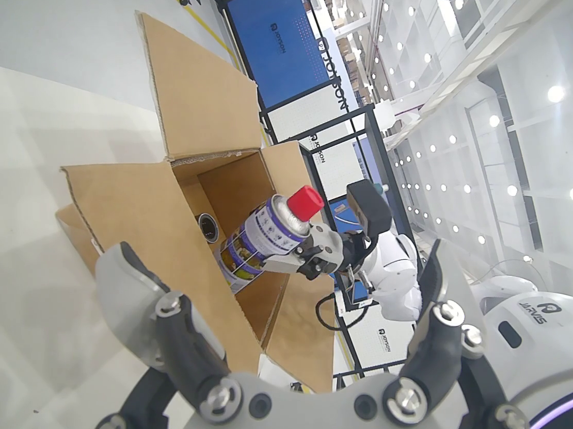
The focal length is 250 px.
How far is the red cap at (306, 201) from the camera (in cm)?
27.3
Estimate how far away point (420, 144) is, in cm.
608.2
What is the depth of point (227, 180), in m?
0.533
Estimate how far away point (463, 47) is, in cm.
374.8
